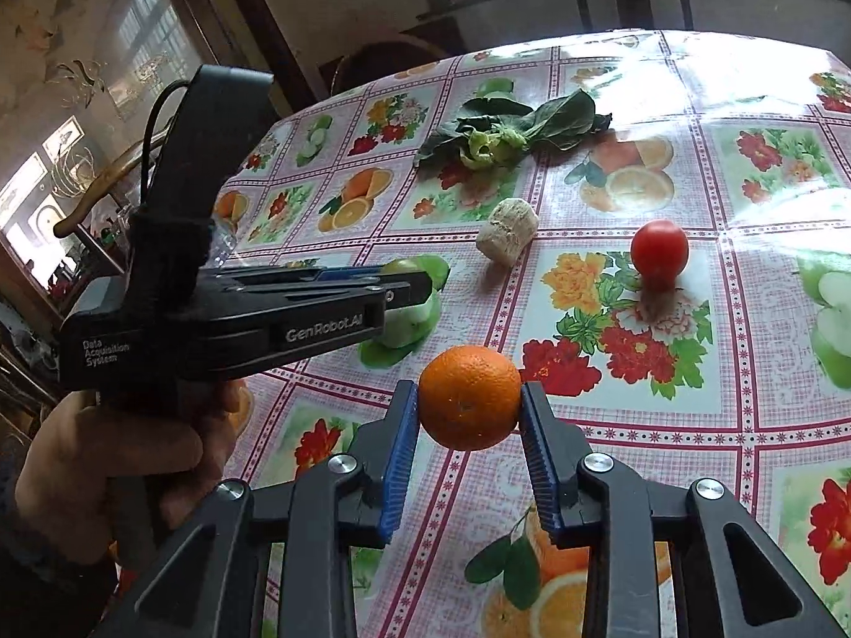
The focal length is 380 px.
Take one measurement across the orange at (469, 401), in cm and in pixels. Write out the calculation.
True size ≈ 3.4 cm
Edges: (469, 345), (469, 450)
Size in the image = 450 − 345 = 105 px
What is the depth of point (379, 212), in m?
0.320
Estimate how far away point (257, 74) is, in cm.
9.7
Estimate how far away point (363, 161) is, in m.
0.389
